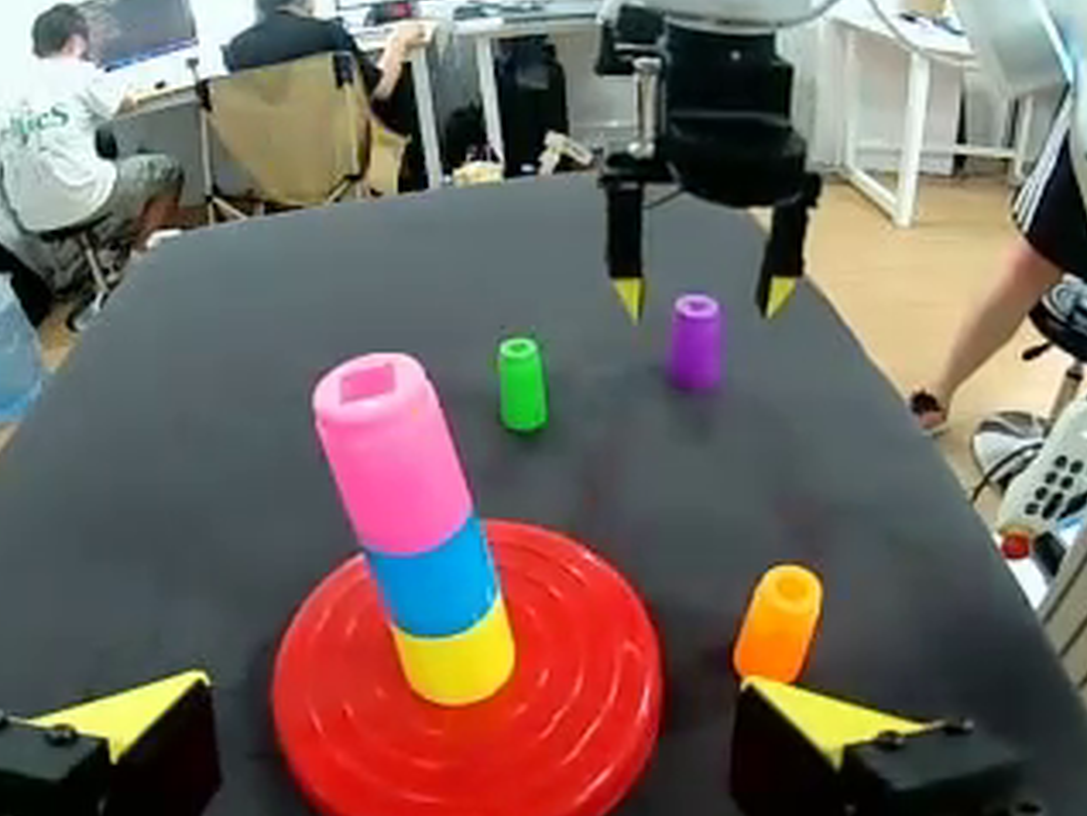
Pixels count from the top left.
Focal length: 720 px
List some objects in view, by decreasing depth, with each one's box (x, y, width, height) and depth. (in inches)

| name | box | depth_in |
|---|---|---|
| beige office chair | [199, 55, 206, 164] | 75.6 |
| purple cylinder | [669, 295, 55, 96] | 17.6 |
| green cylinder | [497, 336, 52, 96] | 16.6 |
| yellow cylinder | [394, 600, 120, 106] | 10.5 |
| orange cylinder | [734, 566, 89, 120] | 10.4 |
| pink cylinder | [312, 353, 161, 202] | 8.2 |

